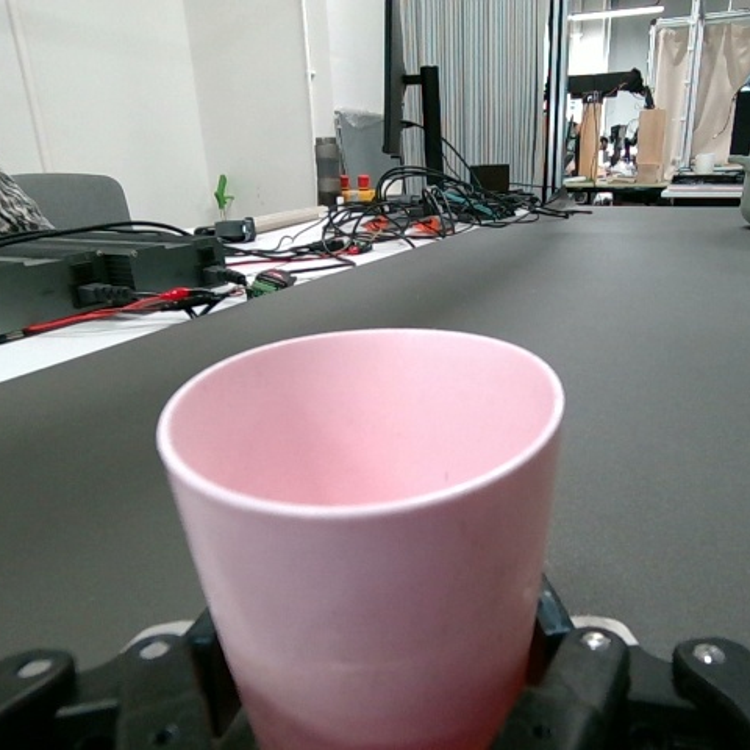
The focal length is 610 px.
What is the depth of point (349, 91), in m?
2.56
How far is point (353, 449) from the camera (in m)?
0.14
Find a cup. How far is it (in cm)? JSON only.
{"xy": [361, 475], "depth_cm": 14.7}
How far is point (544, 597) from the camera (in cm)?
13.3
